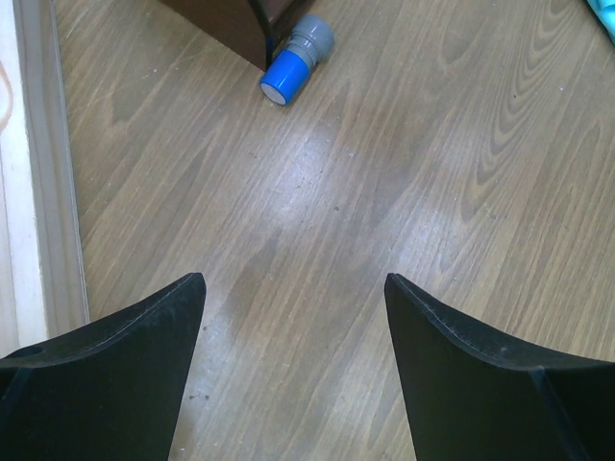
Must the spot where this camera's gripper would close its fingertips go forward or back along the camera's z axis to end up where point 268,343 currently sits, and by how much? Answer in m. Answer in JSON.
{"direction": "forward", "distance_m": 0.131}

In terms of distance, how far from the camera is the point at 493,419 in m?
0.06

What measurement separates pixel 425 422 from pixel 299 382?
192mm

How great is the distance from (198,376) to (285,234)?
0.12 m

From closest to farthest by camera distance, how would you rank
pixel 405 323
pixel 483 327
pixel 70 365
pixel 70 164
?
pixel 70 365
pixel 483 327
pixel 405 323
pixel 70 164

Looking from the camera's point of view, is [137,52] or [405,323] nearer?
[405,323]

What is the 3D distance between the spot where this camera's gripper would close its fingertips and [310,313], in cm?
14.2

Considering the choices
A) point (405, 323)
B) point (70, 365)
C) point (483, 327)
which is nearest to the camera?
point (70, 365)

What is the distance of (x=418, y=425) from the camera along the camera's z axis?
10.6cm

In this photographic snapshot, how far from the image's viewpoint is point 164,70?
0.979ft

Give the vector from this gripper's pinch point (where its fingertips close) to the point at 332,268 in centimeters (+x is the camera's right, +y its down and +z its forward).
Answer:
(2.4, 0.7, 14.2)

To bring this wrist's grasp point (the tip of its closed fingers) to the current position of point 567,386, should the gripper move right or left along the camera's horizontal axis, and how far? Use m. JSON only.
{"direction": "right", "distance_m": 0.038}

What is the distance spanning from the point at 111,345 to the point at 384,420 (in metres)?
0.25

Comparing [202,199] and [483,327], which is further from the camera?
[202,199]

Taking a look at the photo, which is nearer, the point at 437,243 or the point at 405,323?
the point at 405,323

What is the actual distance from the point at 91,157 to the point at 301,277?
0.18 meters

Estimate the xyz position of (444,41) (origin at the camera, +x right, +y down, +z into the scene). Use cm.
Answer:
(11.7, -16.8, 32.5)

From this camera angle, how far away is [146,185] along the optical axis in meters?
0.29

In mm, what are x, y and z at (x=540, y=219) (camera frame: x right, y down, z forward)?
(193, -13, 312)

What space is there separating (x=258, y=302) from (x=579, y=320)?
0.856 ft

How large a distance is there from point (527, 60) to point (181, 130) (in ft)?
1.00

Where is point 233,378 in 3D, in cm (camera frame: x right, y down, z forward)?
(-5.6, 10.5, 27.4)

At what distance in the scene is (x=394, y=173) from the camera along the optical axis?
30.5 centimetres

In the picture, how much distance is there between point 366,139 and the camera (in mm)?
307

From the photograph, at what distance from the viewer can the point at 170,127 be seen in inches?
11.53

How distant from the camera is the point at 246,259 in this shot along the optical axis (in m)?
0.29

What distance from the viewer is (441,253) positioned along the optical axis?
0.987 feet
